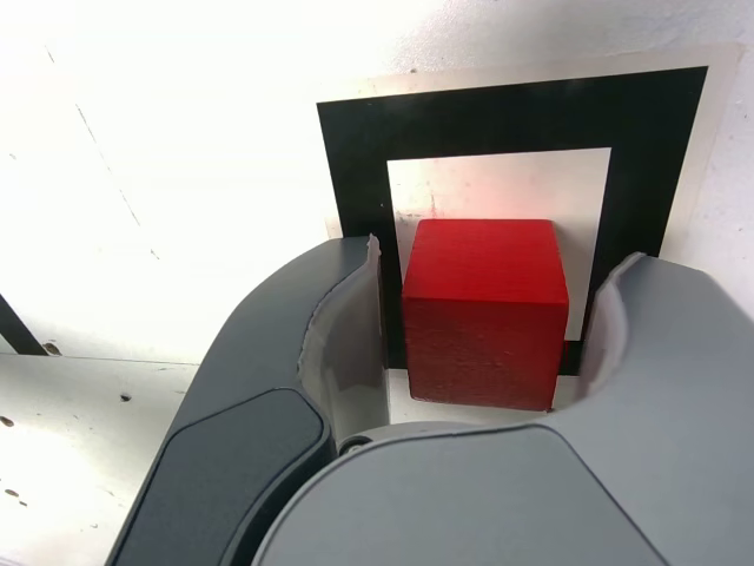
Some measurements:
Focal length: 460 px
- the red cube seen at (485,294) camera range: 115 mm.
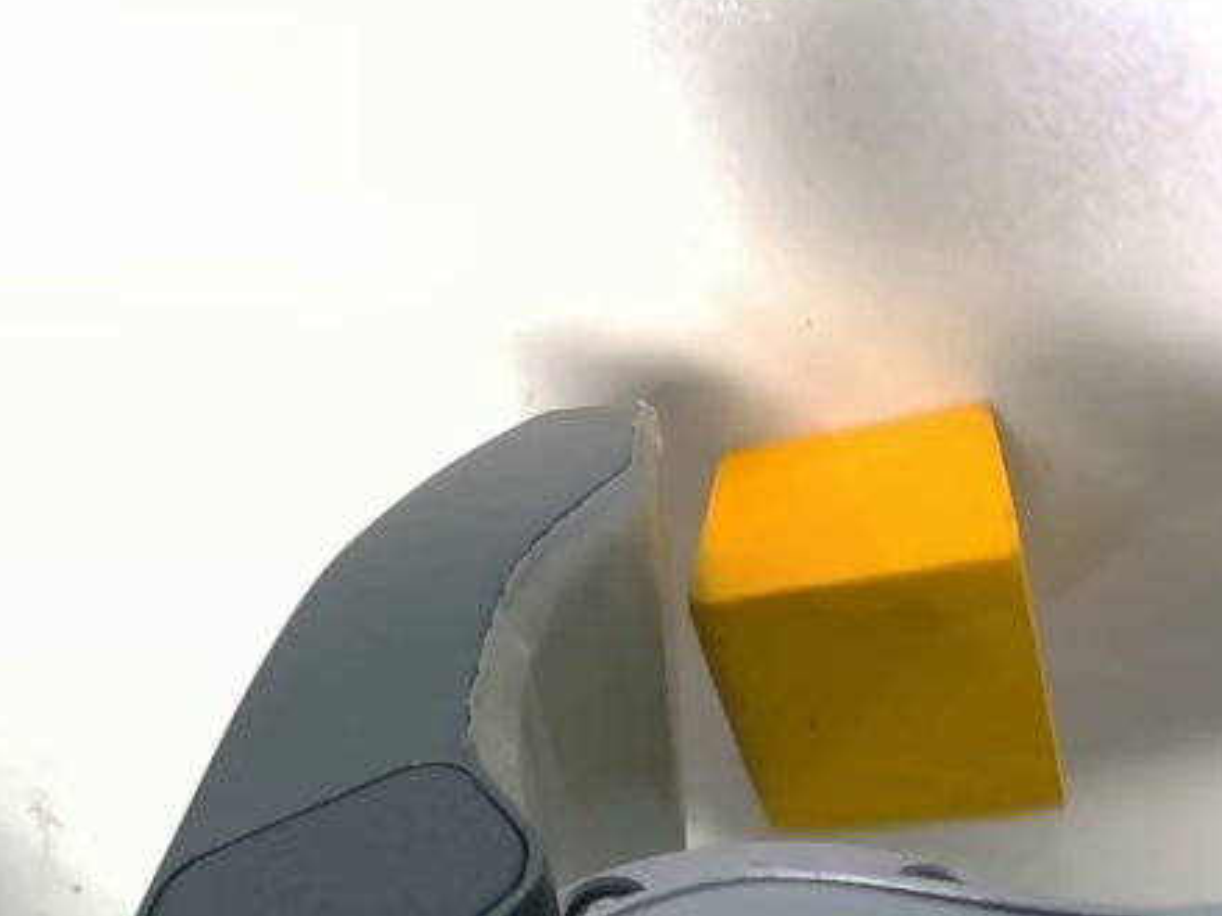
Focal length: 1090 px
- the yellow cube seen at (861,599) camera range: 123 mm.
